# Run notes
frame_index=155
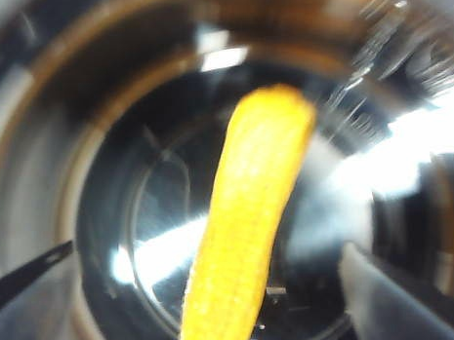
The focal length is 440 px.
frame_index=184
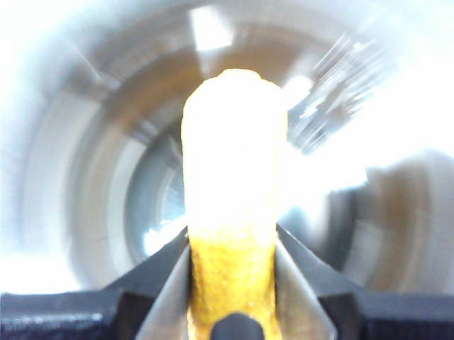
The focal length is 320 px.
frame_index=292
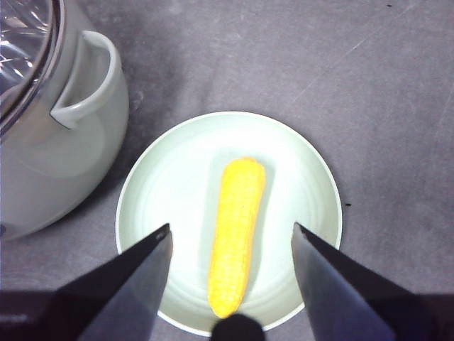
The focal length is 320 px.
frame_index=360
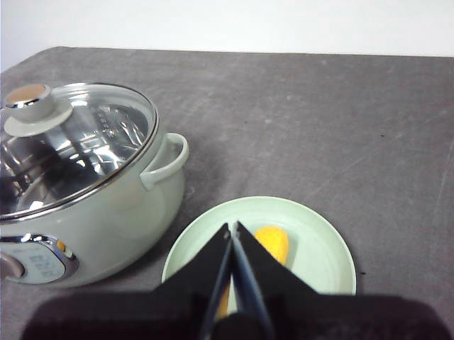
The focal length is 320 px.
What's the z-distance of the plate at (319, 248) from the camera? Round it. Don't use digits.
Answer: thirty-six centimetres
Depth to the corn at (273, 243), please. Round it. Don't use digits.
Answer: thirty-four centimetres
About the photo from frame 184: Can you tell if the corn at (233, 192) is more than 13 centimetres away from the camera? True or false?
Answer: false
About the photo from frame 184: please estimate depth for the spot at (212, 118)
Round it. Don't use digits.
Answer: ten centimetres
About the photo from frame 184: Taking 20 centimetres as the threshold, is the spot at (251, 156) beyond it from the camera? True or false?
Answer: false
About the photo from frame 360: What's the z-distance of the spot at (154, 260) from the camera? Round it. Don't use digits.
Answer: thirty-nine centimetres
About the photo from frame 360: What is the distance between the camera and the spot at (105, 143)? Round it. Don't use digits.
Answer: forty-six centimetres
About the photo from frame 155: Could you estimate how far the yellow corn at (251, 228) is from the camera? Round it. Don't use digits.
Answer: eighteen centimetres
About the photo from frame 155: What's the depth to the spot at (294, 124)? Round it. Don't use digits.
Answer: eighteen centimetres
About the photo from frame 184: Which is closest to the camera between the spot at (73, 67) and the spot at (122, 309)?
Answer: the spot at (122, 309)
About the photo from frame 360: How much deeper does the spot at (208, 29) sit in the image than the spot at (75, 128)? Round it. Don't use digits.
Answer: thirty-six centimetres
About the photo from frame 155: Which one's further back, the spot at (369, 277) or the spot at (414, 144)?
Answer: the spot at (414, 144)
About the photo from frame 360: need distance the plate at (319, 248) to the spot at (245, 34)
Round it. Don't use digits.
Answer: fifty-nine centimetres
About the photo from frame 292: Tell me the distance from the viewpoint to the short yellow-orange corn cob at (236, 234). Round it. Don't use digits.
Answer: twenty-six centimetres
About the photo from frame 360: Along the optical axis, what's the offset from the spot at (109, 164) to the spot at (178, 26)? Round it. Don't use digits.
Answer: thirty-six centimetres
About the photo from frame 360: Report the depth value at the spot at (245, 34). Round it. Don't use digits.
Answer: seventy-eight centimetres
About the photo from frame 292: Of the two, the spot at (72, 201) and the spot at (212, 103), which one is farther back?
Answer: the spot at (212, 103)
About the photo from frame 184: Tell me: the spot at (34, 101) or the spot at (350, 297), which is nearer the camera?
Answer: the spot at (350, 297)
